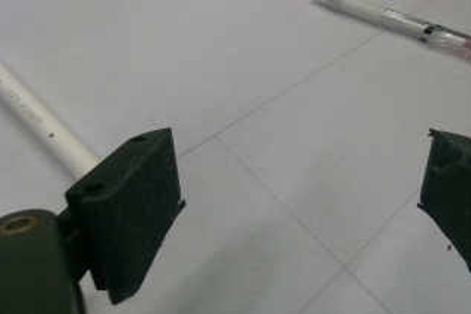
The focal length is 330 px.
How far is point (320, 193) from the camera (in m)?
0.16
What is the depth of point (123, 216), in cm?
7.3
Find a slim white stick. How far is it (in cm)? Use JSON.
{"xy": [78, 159], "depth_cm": 14.4}
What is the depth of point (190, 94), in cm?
18.3
